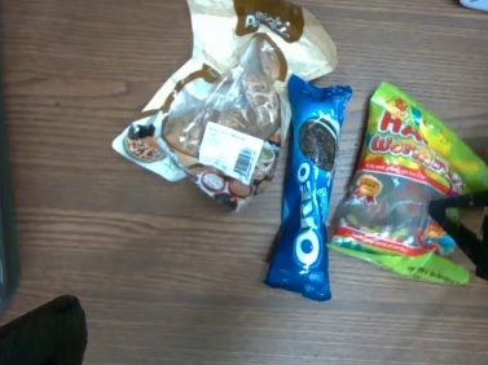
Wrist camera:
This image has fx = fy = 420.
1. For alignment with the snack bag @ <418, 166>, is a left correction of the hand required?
no
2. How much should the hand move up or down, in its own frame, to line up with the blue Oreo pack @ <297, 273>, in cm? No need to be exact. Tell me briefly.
You'd move 16 centimetres down.
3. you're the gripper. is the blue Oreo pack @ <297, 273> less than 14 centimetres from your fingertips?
no
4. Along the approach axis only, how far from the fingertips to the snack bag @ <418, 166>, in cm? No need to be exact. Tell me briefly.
27 centimetres or so.
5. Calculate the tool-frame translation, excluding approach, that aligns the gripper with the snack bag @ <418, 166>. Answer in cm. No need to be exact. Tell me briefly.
Move the gripper 11 centimetres right and 9 centimetres down.
